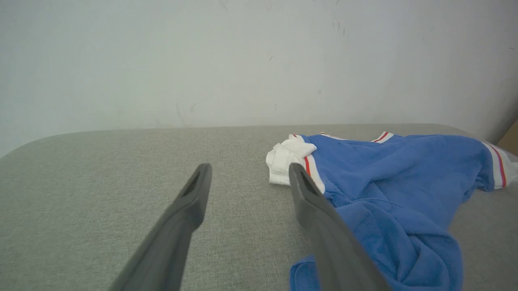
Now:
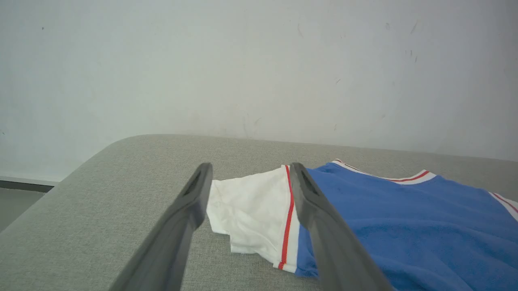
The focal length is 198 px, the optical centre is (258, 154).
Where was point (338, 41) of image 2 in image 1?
[264, 18]
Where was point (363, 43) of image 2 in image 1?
[289, 20]
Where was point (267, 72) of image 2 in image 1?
[192, 54]
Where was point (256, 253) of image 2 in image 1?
hidden
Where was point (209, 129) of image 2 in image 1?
[137, 122]
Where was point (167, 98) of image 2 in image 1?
[77, 90]
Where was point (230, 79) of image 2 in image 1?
[150, 63]
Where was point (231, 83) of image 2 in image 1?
[153, 68]
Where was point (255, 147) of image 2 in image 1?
[182, 138]
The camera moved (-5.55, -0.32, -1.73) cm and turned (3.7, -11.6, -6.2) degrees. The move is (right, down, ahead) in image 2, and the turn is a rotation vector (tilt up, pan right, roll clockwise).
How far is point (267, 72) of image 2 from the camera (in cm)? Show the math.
Match in image 1: (192, 54)
Lens distortion: small
With the camera's turn undone = (192, 54) rotated by (-3.7, 11.6, 6.2) degrees = (245, 69)
Parallax in x = 245 - 267 = -22 px
Pixels from centre = 245 - 258 = -13 px
Depth = (focal length * move right - pixels from centre * move ahead) / parallax = (198 * (-5.55) - (-13) * (-1.73)) / (-22) = (-1098.9 - 22.49) / (-22) = -1121.39 / (-22) = 51.0 cm
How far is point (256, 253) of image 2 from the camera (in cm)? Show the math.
Match in image 1: hidden, so can't triangulate
Estimated depth ~ 20.4 cm
